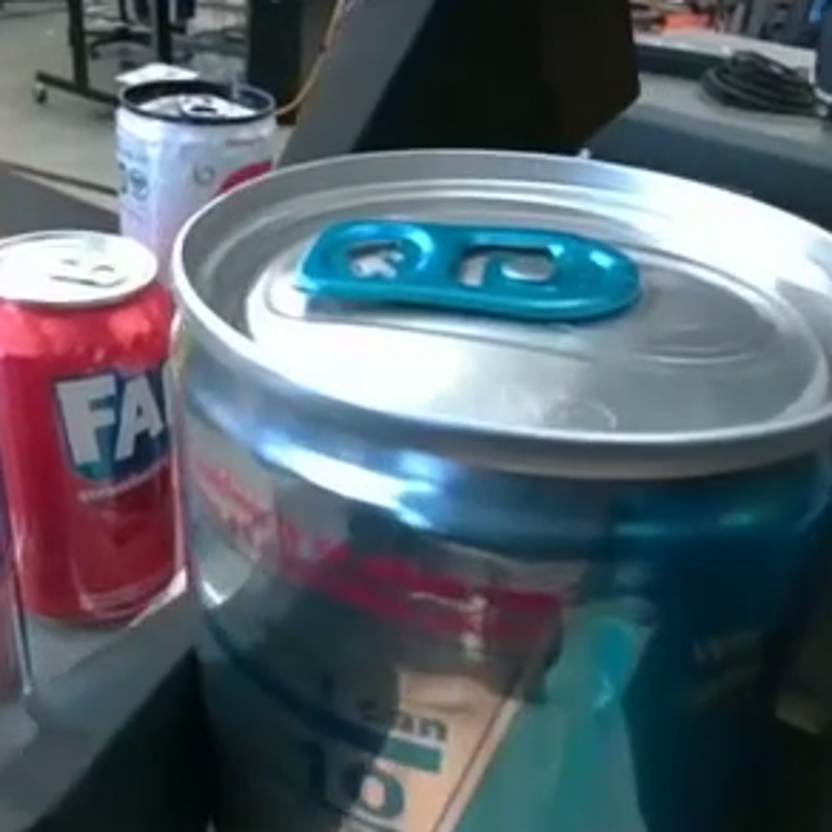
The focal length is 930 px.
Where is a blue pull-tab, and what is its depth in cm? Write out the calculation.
Pixel: (508, 272)
Edges: (307, 252), (639, 285)
Apparent size = √((639 − 307)² + (285 − 252)²) = 334 px
Actual size ≈ 2.6 cm
Distance from the camera = focal length × actual size / apparent size = 930 × 2.6 / 334 = 7.2 cm
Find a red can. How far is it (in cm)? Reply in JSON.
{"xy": [69, 300], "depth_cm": 25.7}
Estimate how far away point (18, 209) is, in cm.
320.9
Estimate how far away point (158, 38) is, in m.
4.523
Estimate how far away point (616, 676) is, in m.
0.063
